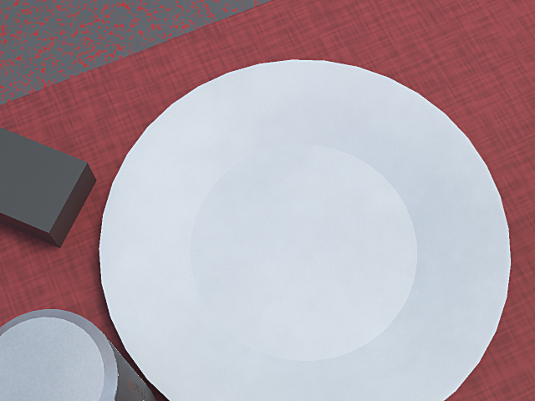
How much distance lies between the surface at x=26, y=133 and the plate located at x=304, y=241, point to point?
My estimate is 170 mm.
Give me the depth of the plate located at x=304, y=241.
That's 461 mm.
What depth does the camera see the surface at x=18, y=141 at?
460 mm.
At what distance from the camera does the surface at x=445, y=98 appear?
Estimated at 496 mm.
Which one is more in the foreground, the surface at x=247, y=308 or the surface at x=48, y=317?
Going with the surface at x=48, y=317.
